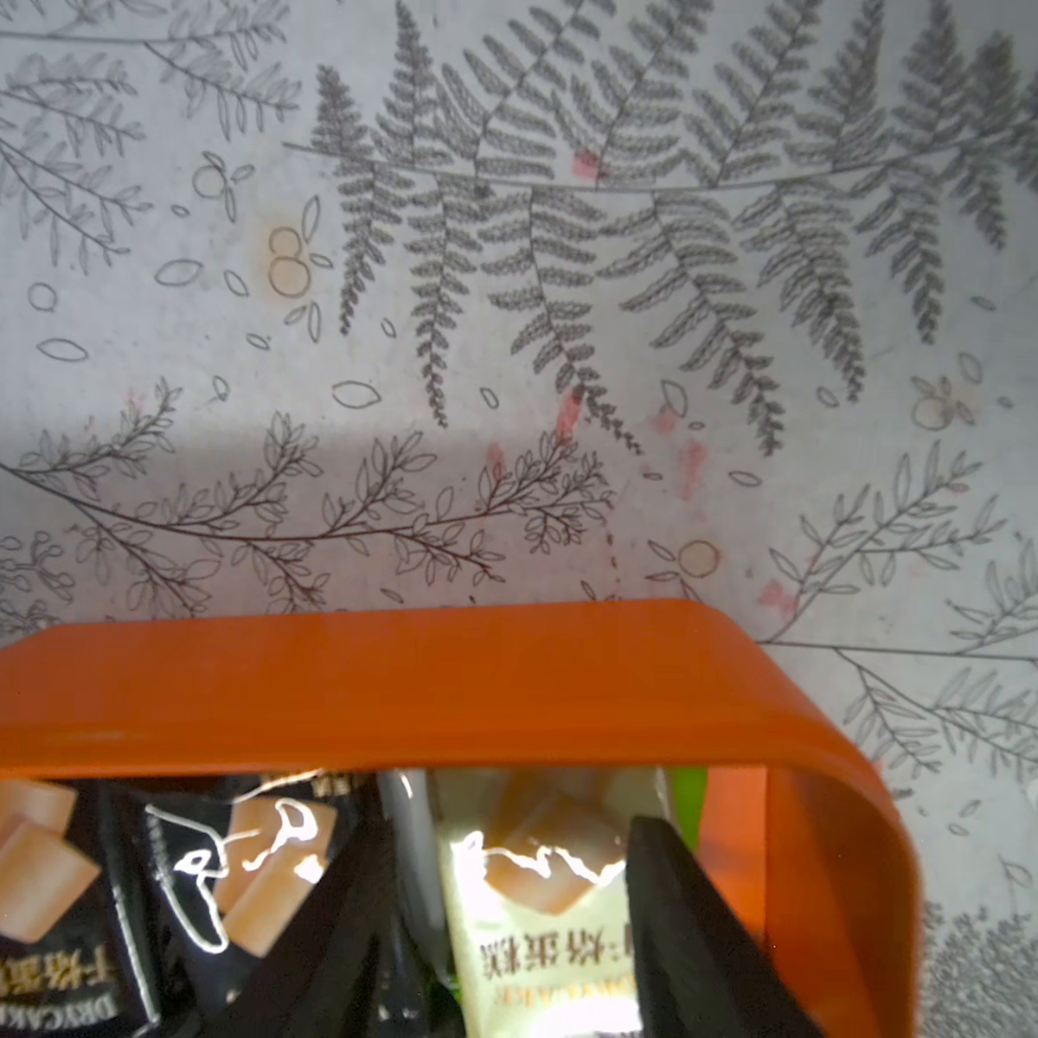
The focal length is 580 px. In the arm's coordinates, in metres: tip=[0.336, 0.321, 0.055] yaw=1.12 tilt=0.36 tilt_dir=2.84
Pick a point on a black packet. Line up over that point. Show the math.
Black packet: at (71, 982)
Where the gripper would land: (518, 794)
Gap right in the image ≈ -0.087 m
Gap up in the image ≈ -0.036 m
Image right, in the arm's axes = (cos(yaw), sin(yaw)) = (cos(1.12), sin(1.12)) = (0.436, 0.900)
Image up, in the arm's axes = (-sin(yaw), cos(yaw)) = (-0.900, 0.436)
Move = gap right * image right + gap up * image up = -0.087 * (0.436, 0.900) + (-0.036) * (-0.900, 0.436) = (-0.006, -0.094) m
New position = tip + move = (0.336, 0.321) + (-0.006, -0.094) = (0.330, 0.227) m
Length of the move = sqrt((-0.006)^2 + (-0.094)^2) = 0.094 m
Lined up before the move (within 0.02 m)? 0.094 >= 0.02, so no
